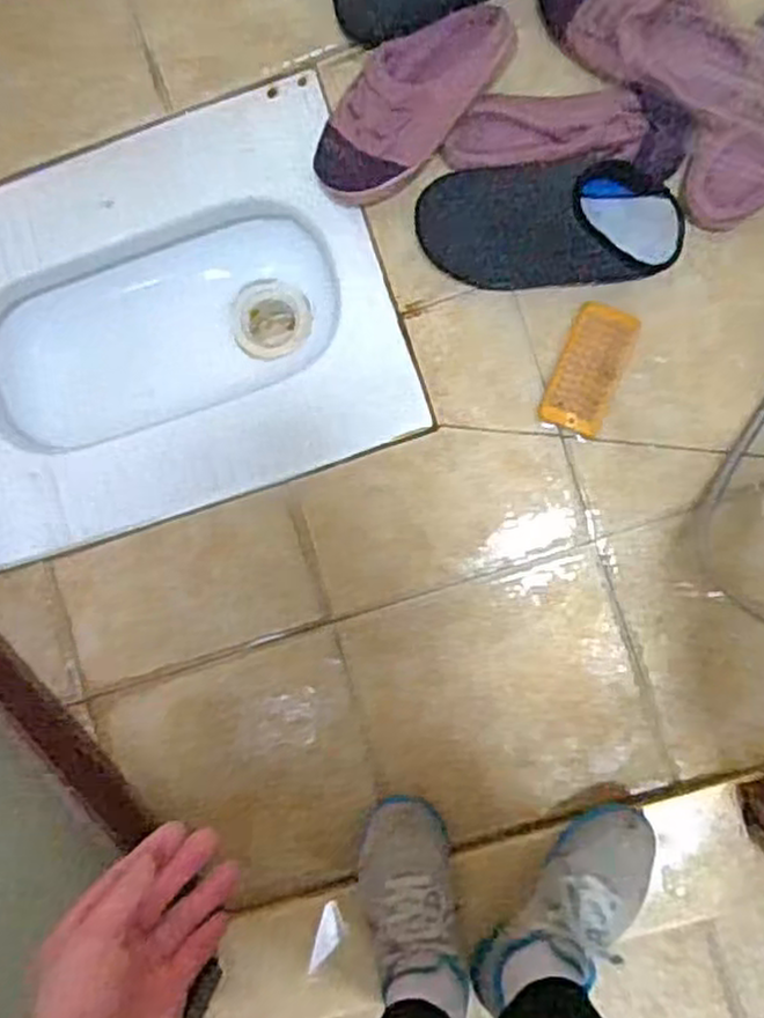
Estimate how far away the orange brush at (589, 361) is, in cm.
87.3
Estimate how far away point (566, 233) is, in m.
0.830
